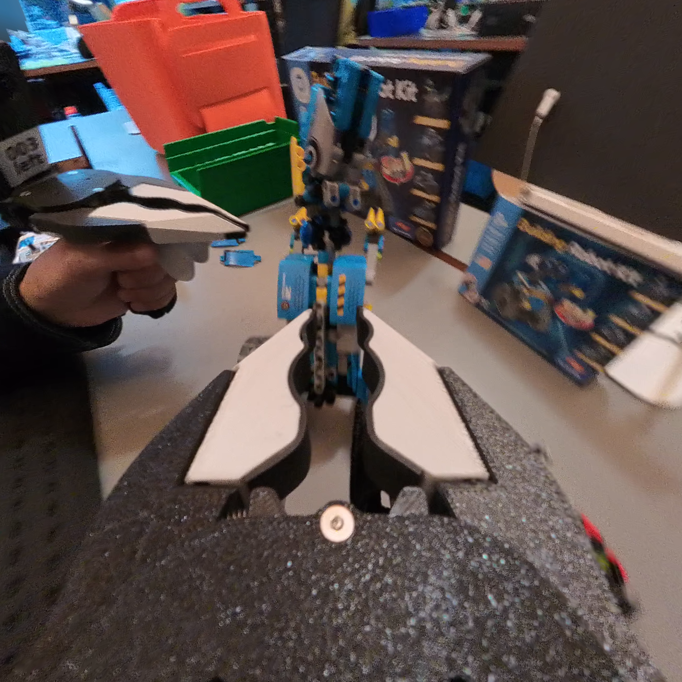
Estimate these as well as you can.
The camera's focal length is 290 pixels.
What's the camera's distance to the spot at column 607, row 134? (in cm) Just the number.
24.9
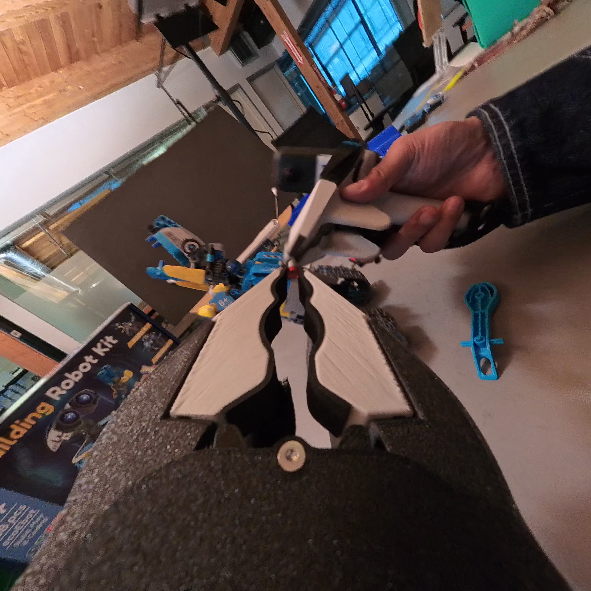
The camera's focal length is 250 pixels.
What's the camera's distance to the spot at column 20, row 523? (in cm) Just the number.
31.3
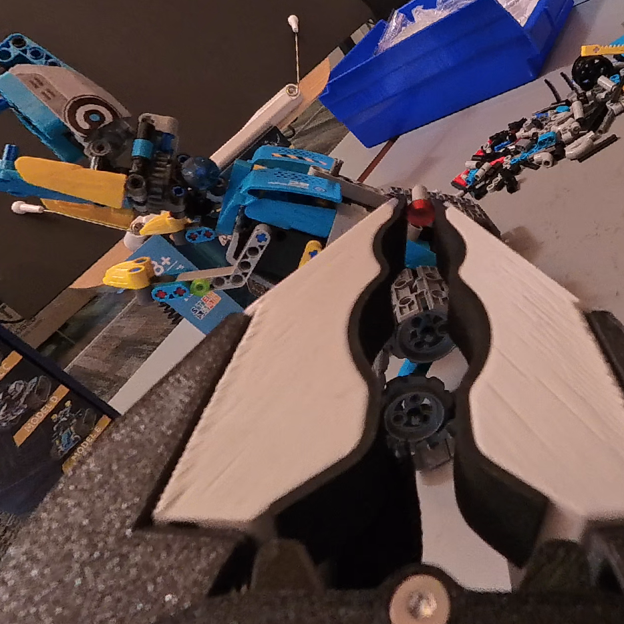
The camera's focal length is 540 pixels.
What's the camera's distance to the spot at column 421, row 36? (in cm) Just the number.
52.5
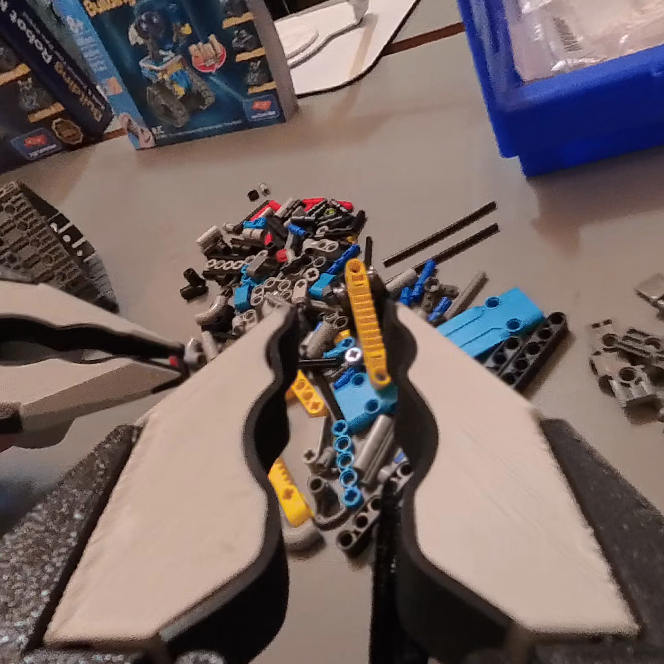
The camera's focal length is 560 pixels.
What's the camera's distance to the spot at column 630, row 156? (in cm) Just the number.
26.6
